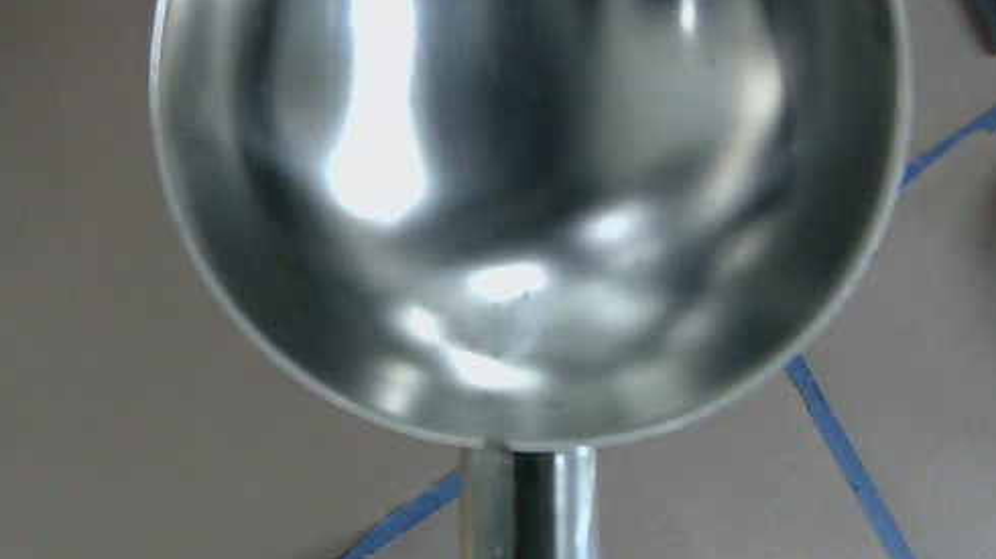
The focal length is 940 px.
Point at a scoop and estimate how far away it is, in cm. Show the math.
Position in the image: (527, 70)
Opposite edges: (177, 221), (883, 221)
Apparent size = 883 - 177 = 706 px
Actual size ≈ 11.5 cm
Depth = focal length · actual size / apparent size = 940 · 11.5 / 706 = 15.3 cm
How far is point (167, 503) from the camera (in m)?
0.370
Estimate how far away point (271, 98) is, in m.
0.154
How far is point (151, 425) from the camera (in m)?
0.366
